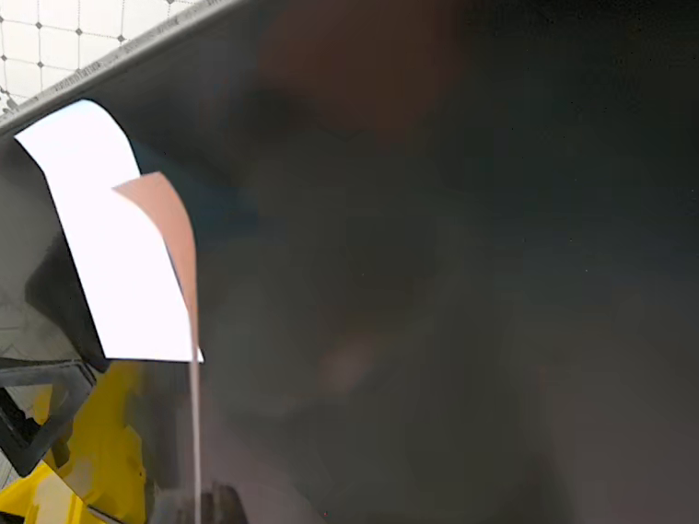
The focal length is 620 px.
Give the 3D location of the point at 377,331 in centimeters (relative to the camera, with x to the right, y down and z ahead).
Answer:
(0.5, 1.6, 17.2)

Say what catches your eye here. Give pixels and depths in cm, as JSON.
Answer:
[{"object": "pink note", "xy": [180, 240], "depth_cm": 13.6}]

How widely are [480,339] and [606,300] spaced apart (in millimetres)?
31

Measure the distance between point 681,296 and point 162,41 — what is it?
107 mm

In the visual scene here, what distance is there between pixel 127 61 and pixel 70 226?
7.9 cm

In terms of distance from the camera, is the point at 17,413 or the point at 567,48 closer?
the point at 567,48

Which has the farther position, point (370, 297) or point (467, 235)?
point (370, 297)

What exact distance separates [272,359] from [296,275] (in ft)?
0.16

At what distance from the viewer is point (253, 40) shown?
4.58 inches

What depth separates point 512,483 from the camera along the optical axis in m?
0.20

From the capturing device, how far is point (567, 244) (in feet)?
0.42

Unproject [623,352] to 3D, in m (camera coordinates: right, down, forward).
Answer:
(0.051, 0.015, 0.143)

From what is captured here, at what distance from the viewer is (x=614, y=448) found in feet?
0.55

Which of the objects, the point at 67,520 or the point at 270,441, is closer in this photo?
the point at 270,441

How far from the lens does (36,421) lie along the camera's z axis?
13.17 inches

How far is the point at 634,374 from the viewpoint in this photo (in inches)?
5.76

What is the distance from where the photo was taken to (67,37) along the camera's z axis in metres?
0.53

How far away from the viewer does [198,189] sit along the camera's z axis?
157mm
